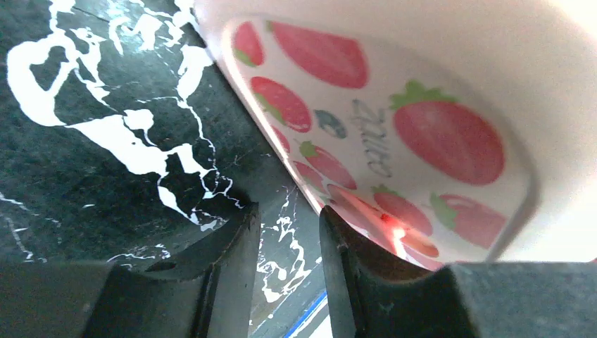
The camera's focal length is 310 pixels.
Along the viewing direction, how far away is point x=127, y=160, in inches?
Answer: Approximately 3.7 inches.
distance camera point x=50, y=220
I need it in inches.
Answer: Approximately 3.4 inches.
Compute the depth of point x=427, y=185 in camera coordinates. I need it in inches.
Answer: Approximately 3.2 inches.
